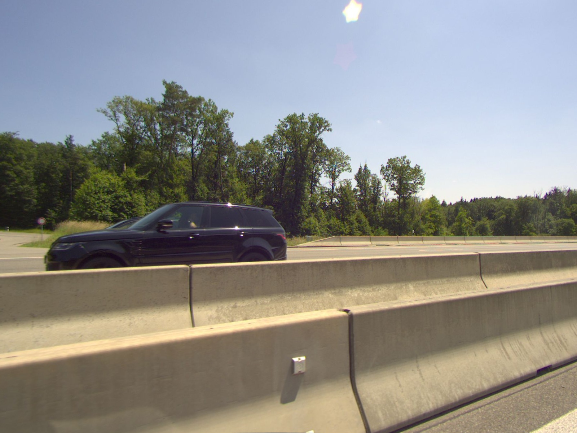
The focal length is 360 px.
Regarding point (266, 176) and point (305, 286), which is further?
point (266, 176)

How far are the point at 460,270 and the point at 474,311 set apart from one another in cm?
402

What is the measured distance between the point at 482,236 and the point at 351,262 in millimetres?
42355

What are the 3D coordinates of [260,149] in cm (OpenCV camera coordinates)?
(-566, -1285, 7064)

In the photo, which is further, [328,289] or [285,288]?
[328,289]

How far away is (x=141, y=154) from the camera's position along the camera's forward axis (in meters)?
49.5

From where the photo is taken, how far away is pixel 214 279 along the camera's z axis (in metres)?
4.43

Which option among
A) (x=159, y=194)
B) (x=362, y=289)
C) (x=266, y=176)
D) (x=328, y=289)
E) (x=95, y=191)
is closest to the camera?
(x=328, y=289)

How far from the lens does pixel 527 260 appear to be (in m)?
8.51

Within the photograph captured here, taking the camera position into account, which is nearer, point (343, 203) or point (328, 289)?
point (328, 289)

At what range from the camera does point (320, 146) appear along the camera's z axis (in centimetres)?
7175

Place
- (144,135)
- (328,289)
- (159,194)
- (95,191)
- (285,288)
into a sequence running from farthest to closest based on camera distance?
(144,135) > (159,194) > (95,191) > (328,289) > (285,288)

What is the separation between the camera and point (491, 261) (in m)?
7.73

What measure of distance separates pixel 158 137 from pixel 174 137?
5303 millimetres

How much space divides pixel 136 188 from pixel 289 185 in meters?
24.8

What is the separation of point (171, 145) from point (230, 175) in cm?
1302

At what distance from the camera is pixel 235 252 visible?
7.47 meters

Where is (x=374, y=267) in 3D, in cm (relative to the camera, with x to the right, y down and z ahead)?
(142, 82, 590)

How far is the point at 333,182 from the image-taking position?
76.4 m

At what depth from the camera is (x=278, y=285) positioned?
195 inches

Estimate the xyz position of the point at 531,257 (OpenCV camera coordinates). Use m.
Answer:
(5.76, 0.94, 8.59)

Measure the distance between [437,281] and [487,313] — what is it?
130 inches

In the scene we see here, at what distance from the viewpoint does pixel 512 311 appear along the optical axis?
12.3 feet
